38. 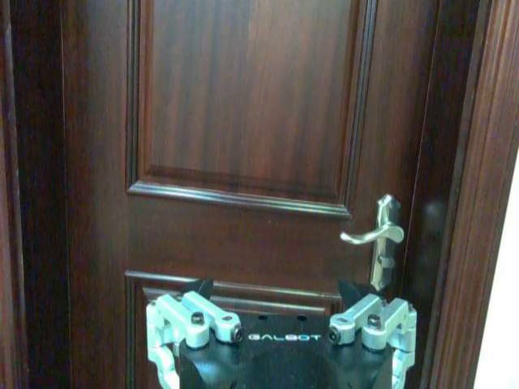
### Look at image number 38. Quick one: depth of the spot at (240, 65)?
Roughly 0.499 metres.

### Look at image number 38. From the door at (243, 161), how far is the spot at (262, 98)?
It's about 0.097 metres.

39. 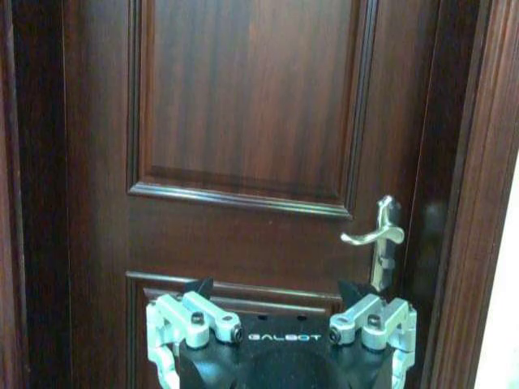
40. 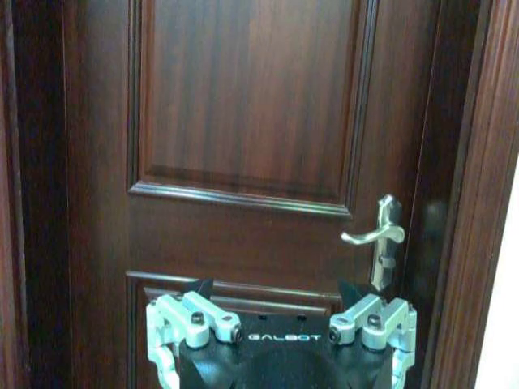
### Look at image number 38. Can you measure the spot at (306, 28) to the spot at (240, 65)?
I'd say 0.132 metres.

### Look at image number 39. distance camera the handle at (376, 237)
The depth is 0.489 metres.

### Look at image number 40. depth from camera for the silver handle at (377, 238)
Around 0.489 metres.

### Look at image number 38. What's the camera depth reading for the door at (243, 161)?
The depth is 0.520 metres.

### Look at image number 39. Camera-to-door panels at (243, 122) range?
It's 0.512 metres away.

